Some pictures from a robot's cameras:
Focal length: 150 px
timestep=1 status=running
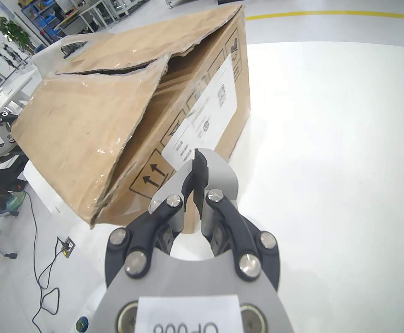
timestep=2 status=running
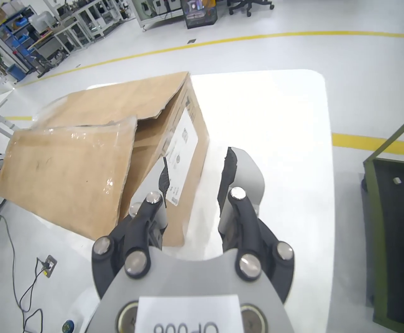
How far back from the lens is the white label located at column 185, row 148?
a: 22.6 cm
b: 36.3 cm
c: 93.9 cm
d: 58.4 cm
a: 22.6 cm
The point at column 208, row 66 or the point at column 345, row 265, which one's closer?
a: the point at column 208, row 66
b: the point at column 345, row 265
b: the point at column 345, row 265
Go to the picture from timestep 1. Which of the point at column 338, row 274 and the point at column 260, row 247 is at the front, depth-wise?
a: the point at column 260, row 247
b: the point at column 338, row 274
a: the point at column 260, row 247
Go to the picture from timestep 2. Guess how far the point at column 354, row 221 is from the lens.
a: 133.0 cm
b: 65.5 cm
b: 65.5 cm
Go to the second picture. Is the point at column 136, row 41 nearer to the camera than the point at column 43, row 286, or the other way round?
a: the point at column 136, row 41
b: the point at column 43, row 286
b: the point at column 43, row 286
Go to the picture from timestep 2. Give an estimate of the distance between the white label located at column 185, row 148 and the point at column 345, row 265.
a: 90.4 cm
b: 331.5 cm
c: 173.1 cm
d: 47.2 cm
a: 90.4 cm
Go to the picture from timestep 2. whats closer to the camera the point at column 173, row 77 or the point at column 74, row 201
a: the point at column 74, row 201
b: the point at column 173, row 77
a: the point at column 74, row 201
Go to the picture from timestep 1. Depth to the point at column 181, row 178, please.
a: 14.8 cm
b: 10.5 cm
b: 10.5 cm
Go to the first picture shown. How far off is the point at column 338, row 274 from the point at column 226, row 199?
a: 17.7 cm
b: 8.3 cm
a: 17.7 cm
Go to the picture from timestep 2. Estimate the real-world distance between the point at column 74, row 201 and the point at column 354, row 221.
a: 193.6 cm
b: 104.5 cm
b: 104.5 cm
